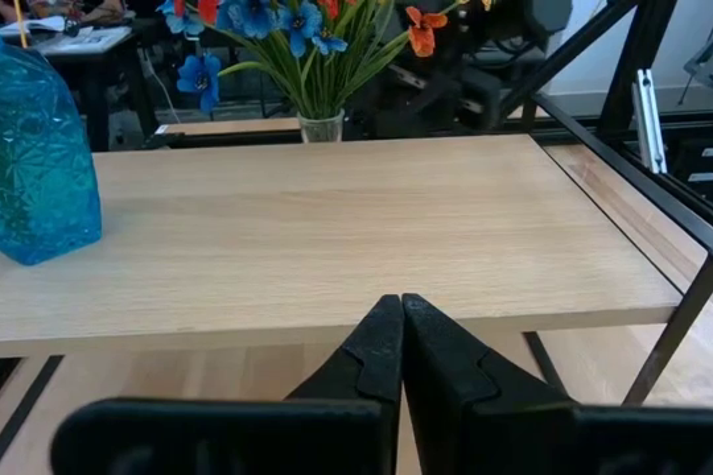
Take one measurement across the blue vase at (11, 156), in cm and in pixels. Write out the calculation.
Actual size ≈ 10.4 cm
Opposite edges: (11, 45), (11, 257)
Size in the image = 257 − 45 = 212 px
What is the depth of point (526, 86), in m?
0.623
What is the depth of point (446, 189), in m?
0.284
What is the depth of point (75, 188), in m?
0.220
